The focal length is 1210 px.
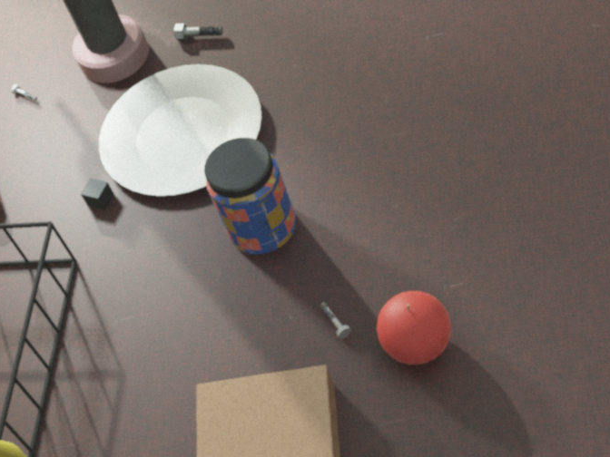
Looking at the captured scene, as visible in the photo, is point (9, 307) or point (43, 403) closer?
point (43, 403)

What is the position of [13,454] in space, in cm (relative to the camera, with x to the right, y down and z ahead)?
(-24.9, 19.3, 103.2)

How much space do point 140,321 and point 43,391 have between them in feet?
0.400

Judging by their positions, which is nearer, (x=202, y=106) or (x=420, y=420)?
(x=420, y=420)

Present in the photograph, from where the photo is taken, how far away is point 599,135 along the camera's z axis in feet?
4.225

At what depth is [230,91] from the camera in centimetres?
141.9

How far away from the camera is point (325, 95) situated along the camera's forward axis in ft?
4.592

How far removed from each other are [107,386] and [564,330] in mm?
460

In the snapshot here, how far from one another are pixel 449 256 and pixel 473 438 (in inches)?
8.06

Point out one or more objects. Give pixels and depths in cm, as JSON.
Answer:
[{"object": "jar", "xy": [250, 195], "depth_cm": 120.9}, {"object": "plate", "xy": [176, 127], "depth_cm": 141.3}, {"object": "bolt", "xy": [191, 32], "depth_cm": 148.6}]

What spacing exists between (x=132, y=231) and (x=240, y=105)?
0.196 meters

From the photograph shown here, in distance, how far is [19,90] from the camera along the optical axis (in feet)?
4.911

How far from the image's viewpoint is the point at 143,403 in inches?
47.76

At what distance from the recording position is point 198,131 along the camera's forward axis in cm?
140.3

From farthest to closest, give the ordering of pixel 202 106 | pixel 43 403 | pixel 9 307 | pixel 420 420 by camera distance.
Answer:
1. pixel 202 106
2. pixel 9 307
3. pixel 43 403
4. pixel 420 420

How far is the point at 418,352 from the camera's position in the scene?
1.134 m

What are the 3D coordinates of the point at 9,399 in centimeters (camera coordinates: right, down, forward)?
(-28.3, 16.4, 115.7)

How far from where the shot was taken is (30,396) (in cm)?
120.3
